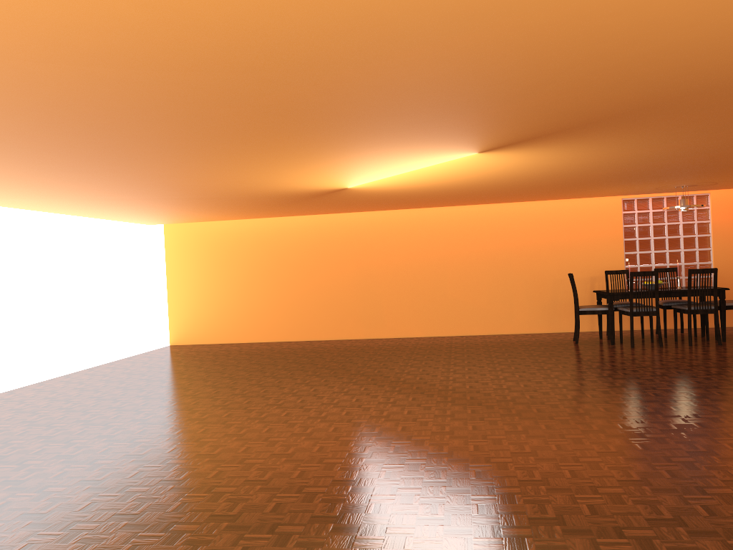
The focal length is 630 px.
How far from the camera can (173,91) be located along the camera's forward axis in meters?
2.52

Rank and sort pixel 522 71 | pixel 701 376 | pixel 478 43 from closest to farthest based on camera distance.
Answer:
pixel 478 43, pixel 522 71, pixel 701 376

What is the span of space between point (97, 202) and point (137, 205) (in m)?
0.45

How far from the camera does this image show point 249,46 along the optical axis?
6.78ft

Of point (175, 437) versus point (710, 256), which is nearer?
point (175, 437)

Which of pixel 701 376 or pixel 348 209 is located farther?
pixel 348 209

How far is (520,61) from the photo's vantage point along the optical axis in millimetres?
2369

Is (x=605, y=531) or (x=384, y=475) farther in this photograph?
(x=384, y=475)

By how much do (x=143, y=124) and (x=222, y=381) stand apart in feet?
10.8

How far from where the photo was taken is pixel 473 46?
2179 millimetres

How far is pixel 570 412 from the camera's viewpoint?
401cm

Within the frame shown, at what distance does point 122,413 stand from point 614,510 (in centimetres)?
352

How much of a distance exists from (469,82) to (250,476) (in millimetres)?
2065

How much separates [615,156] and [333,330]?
4990mm

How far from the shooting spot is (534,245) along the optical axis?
8.42 meters

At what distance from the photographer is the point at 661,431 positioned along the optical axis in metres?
3.48

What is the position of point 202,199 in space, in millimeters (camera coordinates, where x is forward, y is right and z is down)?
(6116, -1583, -728)

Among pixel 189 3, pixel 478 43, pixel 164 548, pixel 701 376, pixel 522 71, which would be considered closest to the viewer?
pixel 189 3

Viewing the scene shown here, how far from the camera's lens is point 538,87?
274 cm

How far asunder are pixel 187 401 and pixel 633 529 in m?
3.60

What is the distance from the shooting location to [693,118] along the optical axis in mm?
3524

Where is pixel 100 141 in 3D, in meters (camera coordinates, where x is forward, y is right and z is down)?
(3.36, -1.41, -0.71)

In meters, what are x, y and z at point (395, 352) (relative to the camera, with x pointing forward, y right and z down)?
(7.22, 0.33, 0.88)
